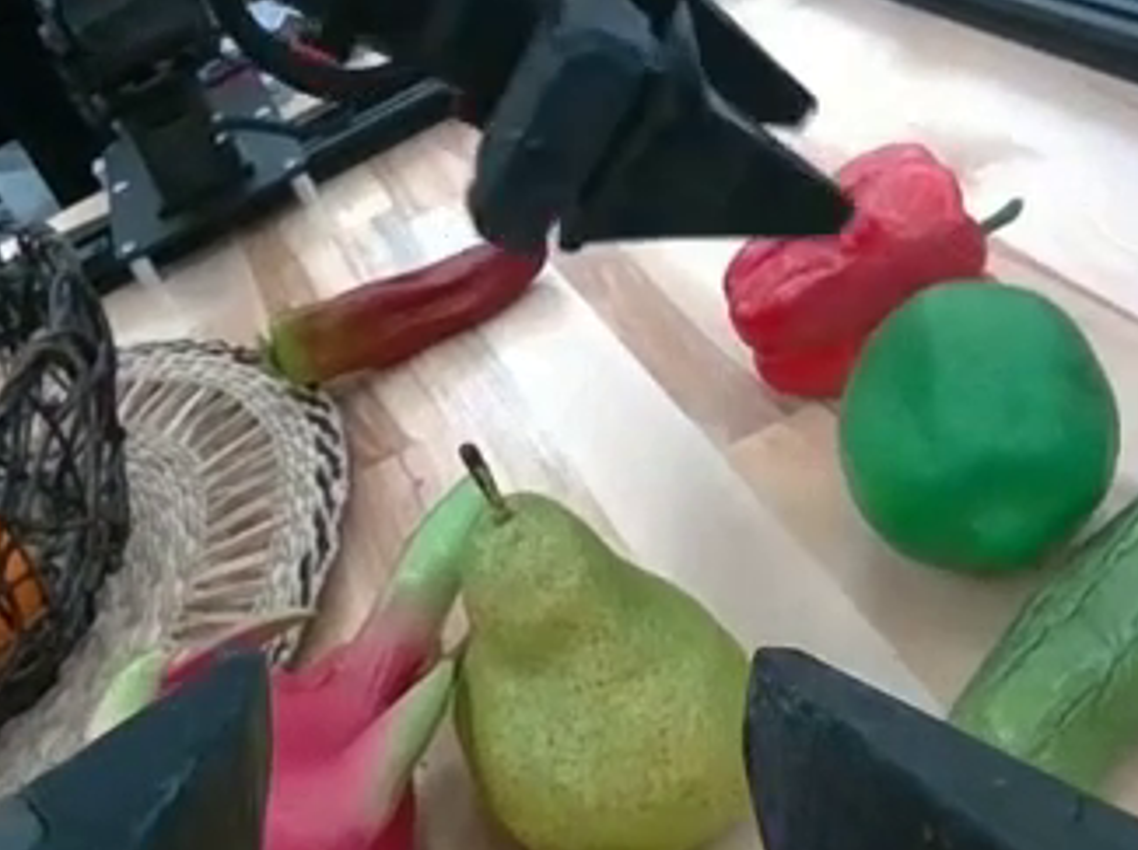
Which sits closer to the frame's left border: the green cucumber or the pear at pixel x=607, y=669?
the pear
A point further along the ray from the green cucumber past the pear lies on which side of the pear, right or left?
left
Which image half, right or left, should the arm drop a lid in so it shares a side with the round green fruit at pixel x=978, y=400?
right
